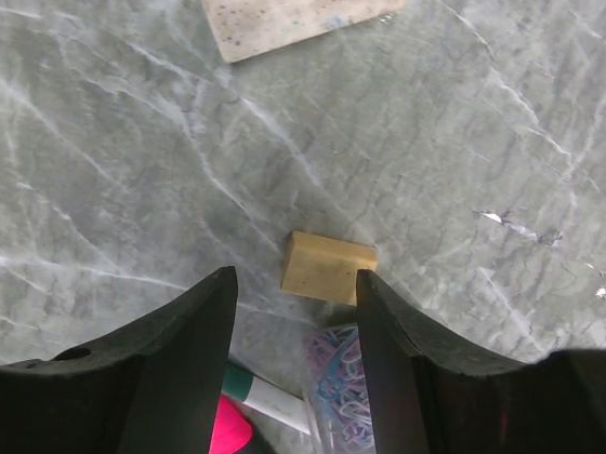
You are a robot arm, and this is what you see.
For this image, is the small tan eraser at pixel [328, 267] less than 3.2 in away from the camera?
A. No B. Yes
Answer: A
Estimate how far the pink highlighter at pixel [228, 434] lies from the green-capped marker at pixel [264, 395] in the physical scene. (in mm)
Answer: 25 mm
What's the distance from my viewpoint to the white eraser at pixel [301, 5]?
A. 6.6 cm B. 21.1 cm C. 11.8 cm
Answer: C
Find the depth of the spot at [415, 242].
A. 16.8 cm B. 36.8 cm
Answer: A
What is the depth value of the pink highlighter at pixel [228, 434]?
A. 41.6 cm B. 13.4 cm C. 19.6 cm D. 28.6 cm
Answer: C
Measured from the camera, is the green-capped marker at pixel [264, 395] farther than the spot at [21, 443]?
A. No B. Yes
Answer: B
